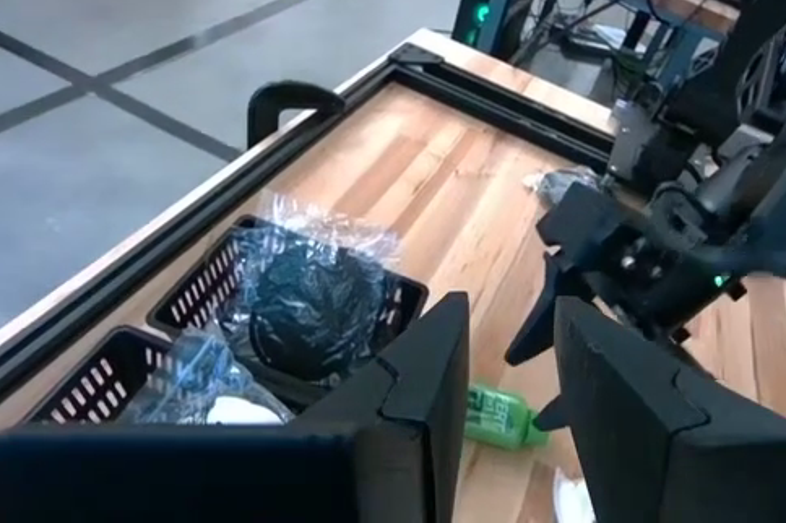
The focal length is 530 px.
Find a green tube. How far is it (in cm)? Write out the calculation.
Position in the image: (499, 418)
Opposite edges: (499, 445), (513, 395)
Span in pixels = √((513 - 499)² + (445 - 395)²) = 52 px
Physical span ≈ 3.6 cm
Distance from the camera = focal length · physical span / span in pixels = 530 · 3.6 / 52 = 36.7 cm
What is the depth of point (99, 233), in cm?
146.4
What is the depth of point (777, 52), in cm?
29.3
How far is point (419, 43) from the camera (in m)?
0.781
